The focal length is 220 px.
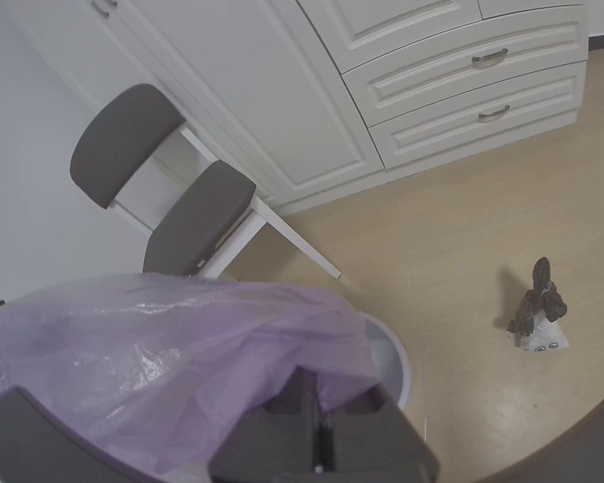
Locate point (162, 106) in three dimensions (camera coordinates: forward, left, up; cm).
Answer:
(51.5, 41.6, 37.9)

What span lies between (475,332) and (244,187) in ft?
2.002

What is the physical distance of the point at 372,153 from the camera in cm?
66.7

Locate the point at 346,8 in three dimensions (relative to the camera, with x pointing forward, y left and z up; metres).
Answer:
(0.322, -0.089, 0.506)

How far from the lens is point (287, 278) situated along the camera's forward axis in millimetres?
840

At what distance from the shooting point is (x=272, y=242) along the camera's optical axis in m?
0.992

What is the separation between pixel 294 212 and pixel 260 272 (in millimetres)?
300

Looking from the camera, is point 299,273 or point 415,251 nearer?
point 415,251

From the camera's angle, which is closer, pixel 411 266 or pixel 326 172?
pixel 411 266

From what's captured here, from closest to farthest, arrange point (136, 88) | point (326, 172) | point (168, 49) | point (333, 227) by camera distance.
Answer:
point (168, 49) → point (136, 88) → point (326, 172) → point (333, 227)

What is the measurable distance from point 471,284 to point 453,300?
0.205ft

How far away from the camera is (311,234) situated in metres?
0.882

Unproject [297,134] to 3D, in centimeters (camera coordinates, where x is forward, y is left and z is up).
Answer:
(63.7, 1.7, 32.9)

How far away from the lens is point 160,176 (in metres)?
1.018

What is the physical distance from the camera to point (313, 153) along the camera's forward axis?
0.699m

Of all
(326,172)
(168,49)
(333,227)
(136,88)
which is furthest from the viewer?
(333,227)

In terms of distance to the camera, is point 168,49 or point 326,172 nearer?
point 168,49

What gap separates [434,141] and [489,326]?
1.820 ft

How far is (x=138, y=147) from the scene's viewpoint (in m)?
0.533

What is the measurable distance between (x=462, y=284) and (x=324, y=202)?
605 millimetres

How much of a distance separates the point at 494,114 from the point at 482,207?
0.944 feet

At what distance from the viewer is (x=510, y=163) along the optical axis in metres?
0.514

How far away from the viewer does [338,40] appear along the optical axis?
15.30 inches
